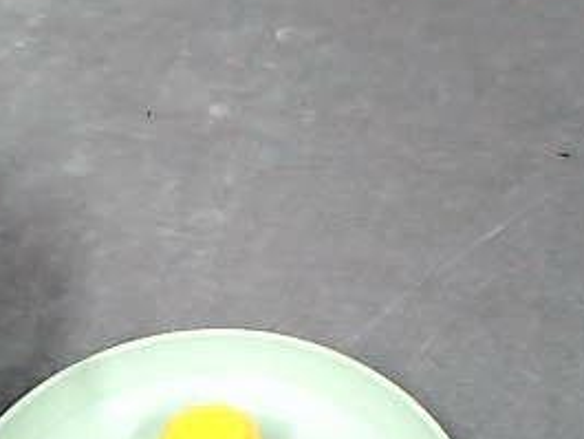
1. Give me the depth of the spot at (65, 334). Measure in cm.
44.8 cm
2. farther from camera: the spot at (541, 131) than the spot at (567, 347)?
Yes
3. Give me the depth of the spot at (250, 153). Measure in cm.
54.2 cm
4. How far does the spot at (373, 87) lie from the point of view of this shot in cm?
58.2 cm
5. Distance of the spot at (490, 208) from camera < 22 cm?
No
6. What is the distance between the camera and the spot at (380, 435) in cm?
38.6 cm
